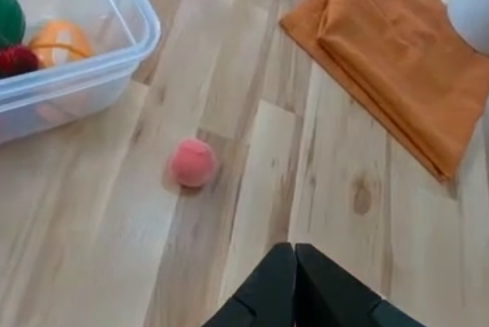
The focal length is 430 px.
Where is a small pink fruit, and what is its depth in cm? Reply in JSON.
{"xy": [192, 162], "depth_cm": 29.5}
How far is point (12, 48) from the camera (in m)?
0.26
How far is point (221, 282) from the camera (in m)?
0.29
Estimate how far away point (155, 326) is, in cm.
26.5
